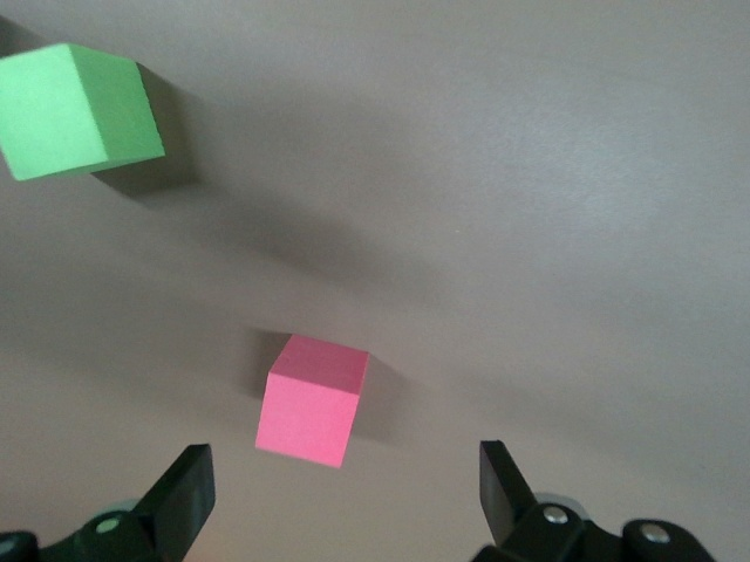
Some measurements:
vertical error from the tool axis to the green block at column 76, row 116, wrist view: 14cm up
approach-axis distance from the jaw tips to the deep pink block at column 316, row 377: 12cm
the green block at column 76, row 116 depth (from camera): 24cm
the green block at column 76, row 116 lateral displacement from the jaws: 15cm to the left
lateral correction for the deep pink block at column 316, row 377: left
